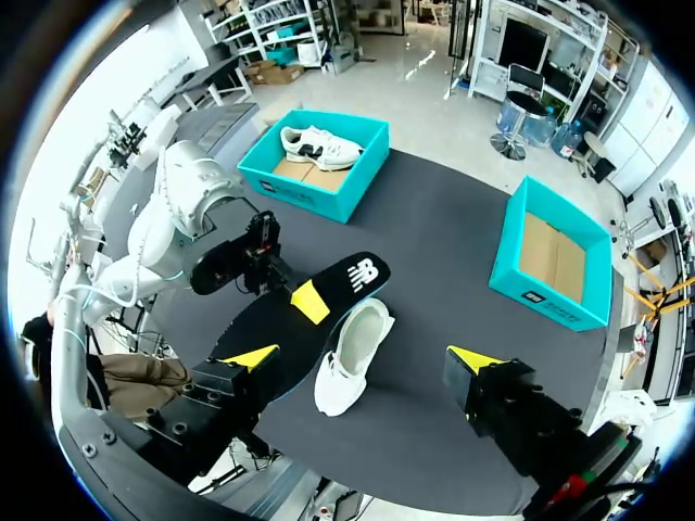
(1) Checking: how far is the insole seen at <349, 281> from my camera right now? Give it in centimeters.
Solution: Close to 26.9 centimeters.
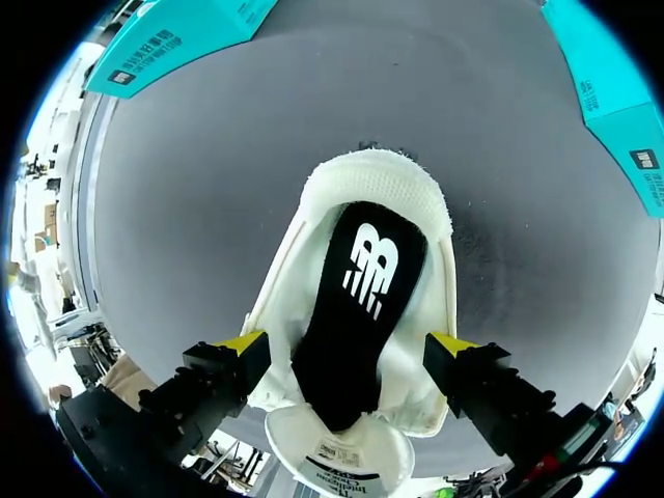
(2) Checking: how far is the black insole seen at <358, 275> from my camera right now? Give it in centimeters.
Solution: Close to 13.4 centimeters.
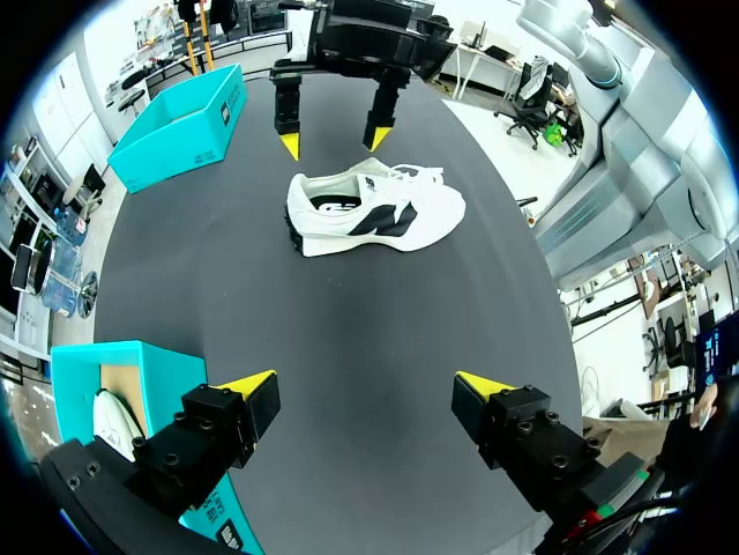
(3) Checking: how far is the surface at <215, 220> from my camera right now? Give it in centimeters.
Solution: Close to 36.8 centimeters.
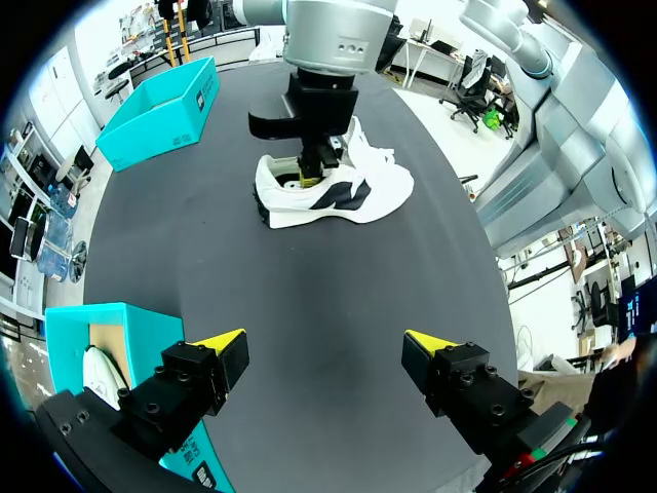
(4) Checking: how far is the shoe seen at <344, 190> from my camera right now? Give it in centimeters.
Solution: Close to 32.3 centimeters.
